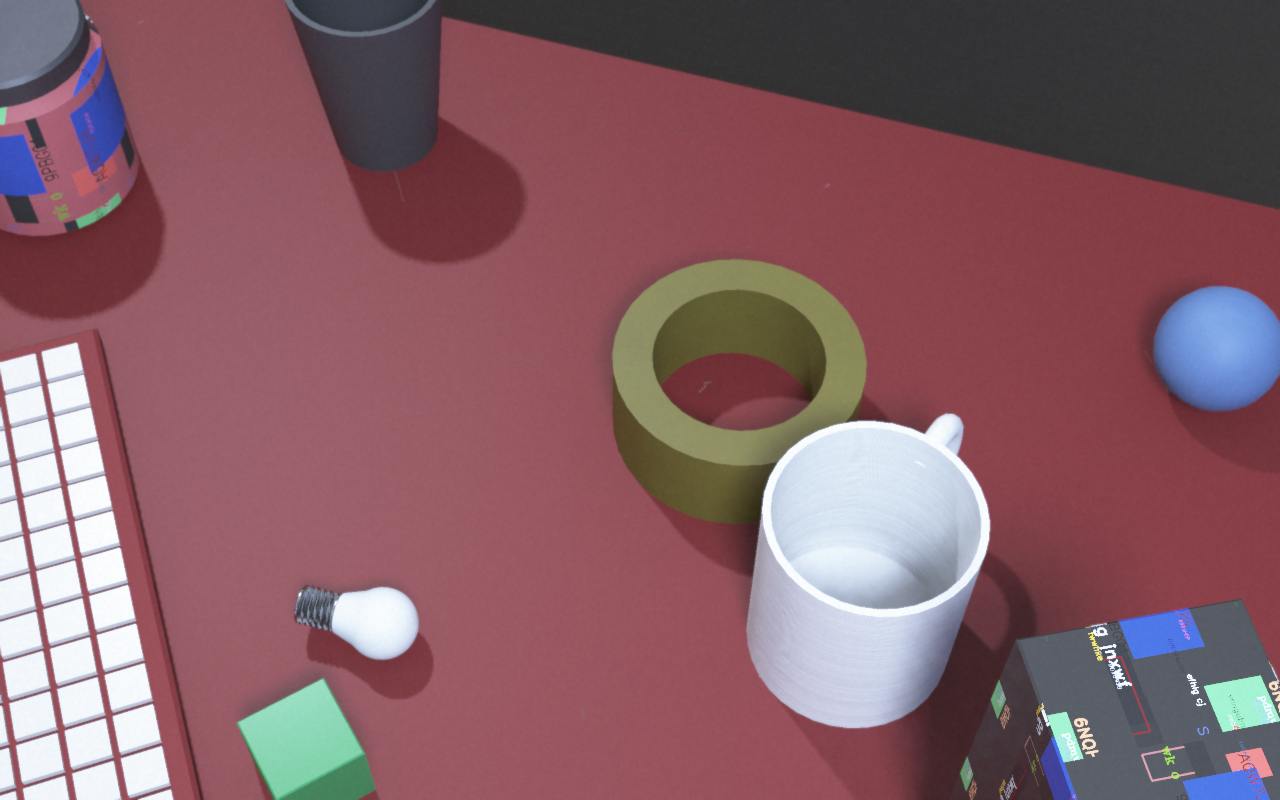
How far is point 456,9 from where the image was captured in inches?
53.11

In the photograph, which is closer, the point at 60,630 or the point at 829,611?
the point at 829,611

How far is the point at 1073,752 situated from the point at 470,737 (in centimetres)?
29.5

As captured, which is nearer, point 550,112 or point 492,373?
point 492,373

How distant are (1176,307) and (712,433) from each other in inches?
8.77

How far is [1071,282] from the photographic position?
0.846 metres

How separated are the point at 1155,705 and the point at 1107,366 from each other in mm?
347

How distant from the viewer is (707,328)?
801mm

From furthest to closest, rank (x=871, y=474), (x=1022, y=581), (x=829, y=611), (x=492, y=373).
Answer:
(x=492, y=373), (x=1022, y=581), (x=871, y=474), (x=829, y=611)

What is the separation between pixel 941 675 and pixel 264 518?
11.82 inches

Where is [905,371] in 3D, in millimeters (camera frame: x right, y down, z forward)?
(124, -13, 815)

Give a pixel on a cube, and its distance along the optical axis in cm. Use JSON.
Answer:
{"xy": [307, 748], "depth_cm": 66.6}

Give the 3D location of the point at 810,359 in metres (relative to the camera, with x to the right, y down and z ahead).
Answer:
(0.077, -0.018, 0.788)

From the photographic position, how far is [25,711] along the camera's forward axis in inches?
27.35

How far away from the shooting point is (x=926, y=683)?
27.60 inches

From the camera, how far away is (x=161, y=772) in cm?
68.1

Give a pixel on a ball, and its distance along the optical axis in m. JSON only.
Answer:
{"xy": [1218, 348], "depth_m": 0.762}

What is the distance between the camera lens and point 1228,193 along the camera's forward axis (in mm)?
1259

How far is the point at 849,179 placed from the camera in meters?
0.882
